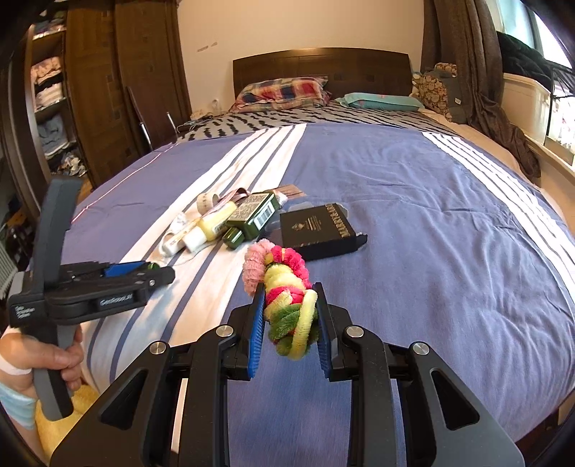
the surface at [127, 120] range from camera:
1152 mm
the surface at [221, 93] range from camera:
1655 mm
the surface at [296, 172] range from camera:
394 mm
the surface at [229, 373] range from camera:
61 mm
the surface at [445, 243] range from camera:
209 mm
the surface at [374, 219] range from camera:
252 mm
